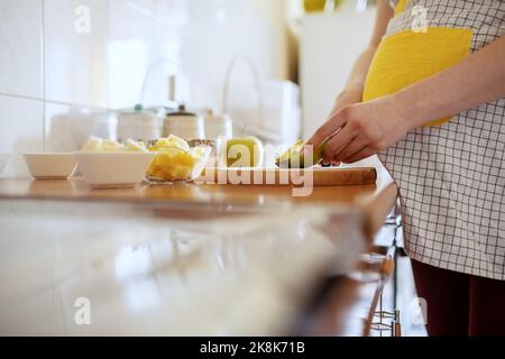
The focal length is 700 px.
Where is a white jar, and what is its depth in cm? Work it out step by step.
Position in the image: (184, 125)
Edge pixels: (164, 121), (204, 129)
Size in pixels = √((204 − 164)² + (129 − 121)²) = 41 px
Physical size ≈ 10.4 cm
Depth = focal length × physical size ÷ size in pixels = 700 × 10.4 ÷ 41 = 177.6 cm
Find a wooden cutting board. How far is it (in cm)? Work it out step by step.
Position in the image: (293, 176)
Edge pixels: (203, 176), (376, 176)
Size in pixels = 376 − 203 = 173 px
Physical size ≈ 29.1 cm
Depth = focal length × physical size ÷ size in pixels = 700 × 29.1 ÷ 173 = 117.7 cm
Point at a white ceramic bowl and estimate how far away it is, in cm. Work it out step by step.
Position in the image: (113, 168)
Edge pixels: (80, 169), (148, 166)
Size in pixels = √((148 − 80)² + (169 − 166)²) = 68 px
Physical size ≈ 10.6 cm
Depth = focal length × physical size ÷ size in pixels = 700 × 10.6 ÷ 68 = 109.1 cm
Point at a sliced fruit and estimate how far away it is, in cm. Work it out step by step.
Position in the image: (300, 156)
Edge pixels: (276, 163), (323, 150)
Size in pixels = √((323 − 276)² + (163 − 150)²) = 49 px
Physical size ≈ 9.1 cm
Depth = focal length × physical size ÷ size in pixels = 700 × 9.1 ÷ 49 = 130.0 cm
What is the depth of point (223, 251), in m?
1.078
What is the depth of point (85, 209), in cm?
97.5
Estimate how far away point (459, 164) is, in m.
1.335
